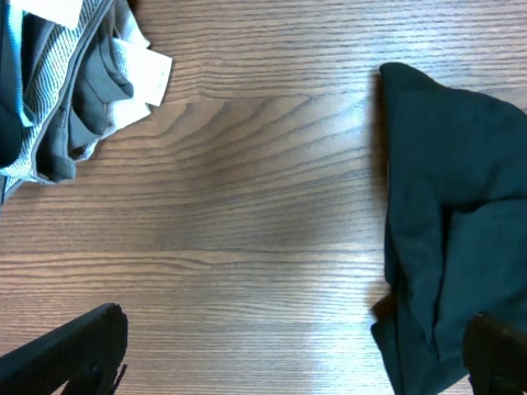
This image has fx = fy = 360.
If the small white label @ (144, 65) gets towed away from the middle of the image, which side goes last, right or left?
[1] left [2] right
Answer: [2] right
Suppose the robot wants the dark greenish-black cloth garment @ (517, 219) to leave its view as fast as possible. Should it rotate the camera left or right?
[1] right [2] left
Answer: [2] left
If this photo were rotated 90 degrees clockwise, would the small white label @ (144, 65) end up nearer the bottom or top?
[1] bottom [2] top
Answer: [2] top
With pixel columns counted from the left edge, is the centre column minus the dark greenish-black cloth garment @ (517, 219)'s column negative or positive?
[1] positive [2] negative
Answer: [2] negative
